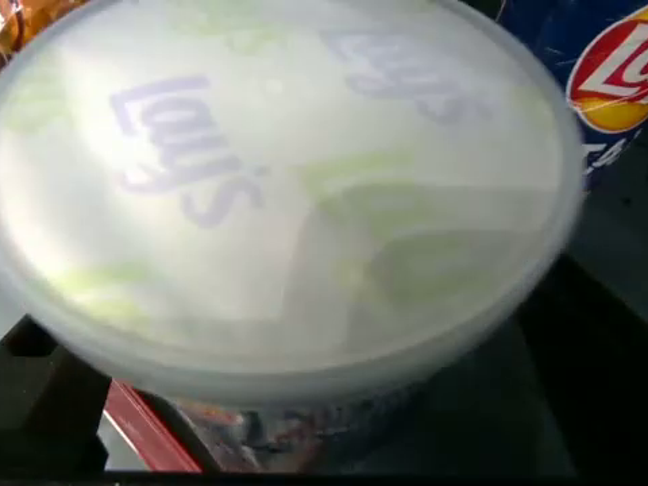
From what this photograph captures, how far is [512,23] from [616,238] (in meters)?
0.21

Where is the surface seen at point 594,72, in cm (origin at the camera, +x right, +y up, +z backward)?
(8.1, 5.1, -14.0)

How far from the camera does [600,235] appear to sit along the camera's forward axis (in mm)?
304

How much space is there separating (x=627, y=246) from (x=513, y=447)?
6.24 inches

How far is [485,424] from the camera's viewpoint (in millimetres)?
233

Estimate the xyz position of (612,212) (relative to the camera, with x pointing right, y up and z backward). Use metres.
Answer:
(0.192, 0.020, -0.313)

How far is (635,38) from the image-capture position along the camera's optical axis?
12.9 centimetres

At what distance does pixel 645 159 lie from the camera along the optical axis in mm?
287

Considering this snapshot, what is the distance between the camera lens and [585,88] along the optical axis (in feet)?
0.47

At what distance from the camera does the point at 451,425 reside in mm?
233

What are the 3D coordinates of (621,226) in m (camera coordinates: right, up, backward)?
(0.195, 0.011, -0.309)

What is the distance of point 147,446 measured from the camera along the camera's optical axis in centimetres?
23.2

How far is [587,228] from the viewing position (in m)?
0.31

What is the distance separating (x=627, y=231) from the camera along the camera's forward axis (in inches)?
12.09

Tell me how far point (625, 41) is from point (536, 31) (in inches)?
0.93
